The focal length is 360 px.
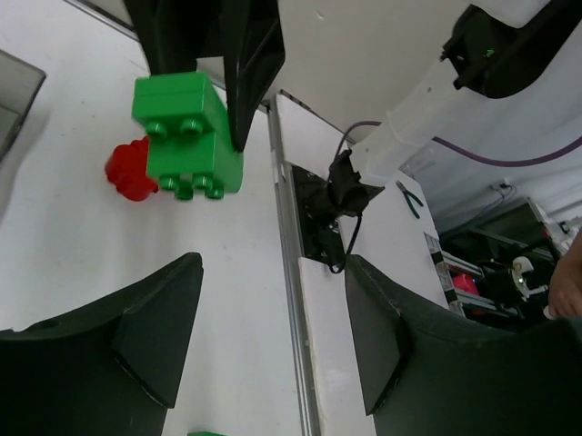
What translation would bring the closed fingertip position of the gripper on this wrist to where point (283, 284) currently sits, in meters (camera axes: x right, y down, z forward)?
(0.004, 0.078, 0.387)

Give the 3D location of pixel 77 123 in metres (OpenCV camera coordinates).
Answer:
(-0.251, -0.120, 0.430)

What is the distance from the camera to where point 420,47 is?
0.730 meters

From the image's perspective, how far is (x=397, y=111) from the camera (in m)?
0.468

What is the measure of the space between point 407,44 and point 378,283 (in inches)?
29.87

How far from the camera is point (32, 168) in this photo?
0.369m

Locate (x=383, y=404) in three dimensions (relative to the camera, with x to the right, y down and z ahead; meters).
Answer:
(0.025, 0.047, 0.091)

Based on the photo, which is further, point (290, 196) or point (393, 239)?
point (393, 239)

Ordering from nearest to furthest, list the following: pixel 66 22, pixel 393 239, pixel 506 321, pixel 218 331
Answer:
pixel 218 331 → pixel 66 22 → pixel 393 239 → pixel 506 321

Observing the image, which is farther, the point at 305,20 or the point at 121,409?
the point at 305,20

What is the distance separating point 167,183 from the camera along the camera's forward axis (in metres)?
0.159

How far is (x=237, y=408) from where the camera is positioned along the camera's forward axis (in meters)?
0.398

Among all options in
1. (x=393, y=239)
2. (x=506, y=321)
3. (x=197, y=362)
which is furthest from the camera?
(x=506, y=321)

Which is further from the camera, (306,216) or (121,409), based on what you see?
(306,216)

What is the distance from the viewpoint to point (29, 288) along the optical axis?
31.9 cm

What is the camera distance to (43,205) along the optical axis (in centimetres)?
36.0

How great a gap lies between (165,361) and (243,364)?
346 millimetres

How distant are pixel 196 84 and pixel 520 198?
305.5 centimetres

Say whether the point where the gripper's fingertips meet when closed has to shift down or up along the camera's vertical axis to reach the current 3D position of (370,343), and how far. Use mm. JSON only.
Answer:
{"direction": "down", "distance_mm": 19}

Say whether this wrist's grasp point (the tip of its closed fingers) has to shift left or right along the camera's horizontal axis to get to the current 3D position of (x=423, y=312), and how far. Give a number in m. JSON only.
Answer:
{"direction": "right", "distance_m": 0.038}

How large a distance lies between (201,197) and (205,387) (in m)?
0.249

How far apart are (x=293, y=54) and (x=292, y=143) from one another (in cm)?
18.1

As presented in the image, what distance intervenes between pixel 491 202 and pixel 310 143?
2.376 m

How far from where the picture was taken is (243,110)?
0.184 meters

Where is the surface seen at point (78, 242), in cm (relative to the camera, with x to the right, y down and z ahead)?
(-21.2, 2.2, 36.6)

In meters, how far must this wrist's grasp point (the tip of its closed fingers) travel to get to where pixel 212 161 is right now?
0.050

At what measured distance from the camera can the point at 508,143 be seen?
115.8cm
